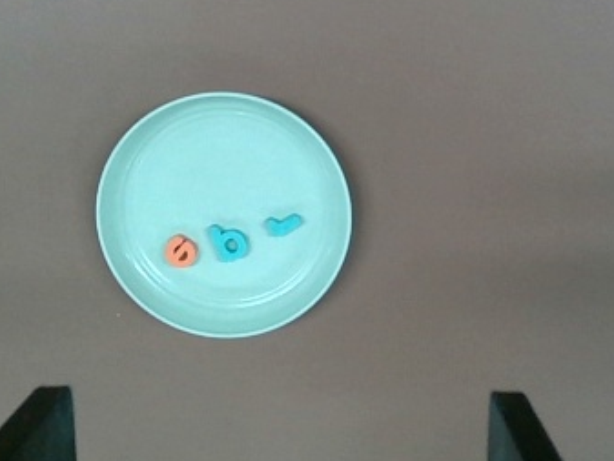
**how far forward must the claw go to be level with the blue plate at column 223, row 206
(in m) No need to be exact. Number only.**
0.40

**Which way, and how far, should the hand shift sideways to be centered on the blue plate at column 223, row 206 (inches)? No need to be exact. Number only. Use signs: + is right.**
-3

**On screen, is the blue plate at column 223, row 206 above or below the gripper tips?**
above

